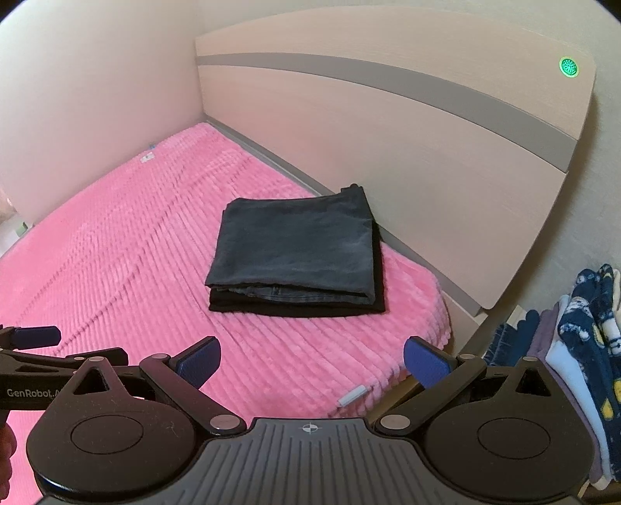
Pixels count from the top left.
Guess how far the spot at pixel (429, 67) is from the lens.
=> 35.0cm
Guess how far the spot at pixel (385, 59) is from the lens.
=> 40.6cm
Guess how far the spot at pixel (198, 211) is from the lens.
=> 74.6cm
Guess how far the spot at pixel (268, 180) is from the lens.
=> 80.5cm
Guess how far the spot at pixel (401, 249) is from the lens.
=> 60.6cm
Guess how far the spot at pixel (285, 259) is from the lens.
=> 54.6cm
